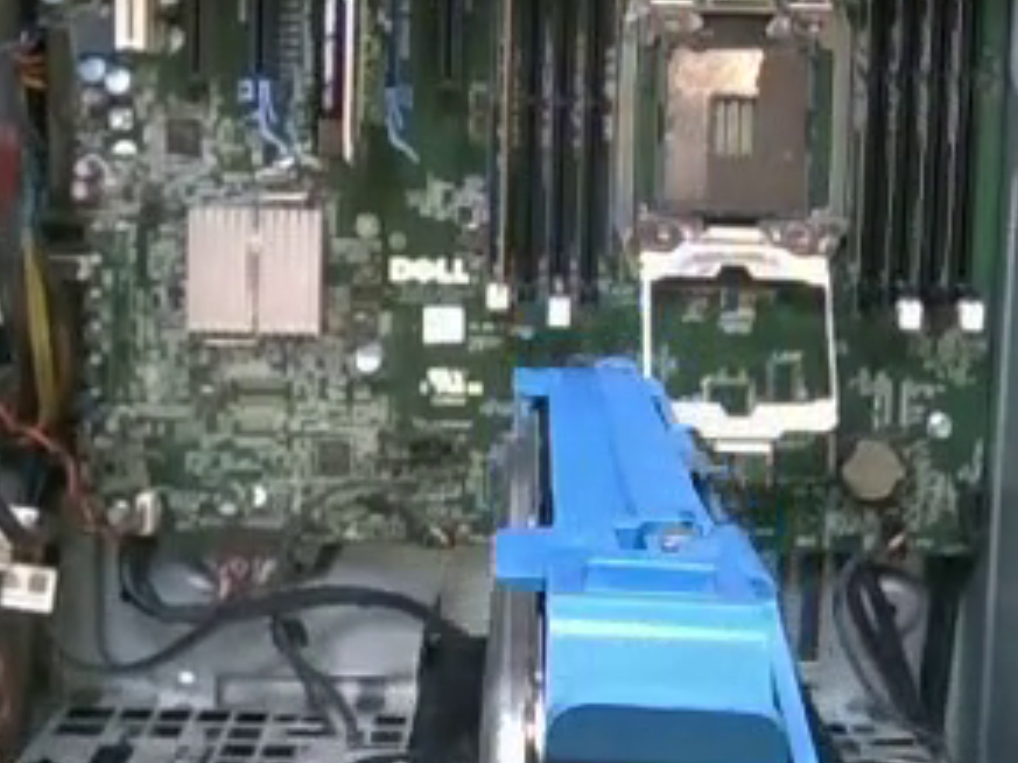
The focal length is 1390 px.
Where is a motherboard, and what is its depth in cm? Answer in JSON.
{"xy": [533, 19], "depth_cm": 45.8}
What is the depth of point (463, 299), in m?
0.466
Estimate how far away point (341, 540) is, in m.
0.477
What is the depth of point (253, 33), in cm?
45.5
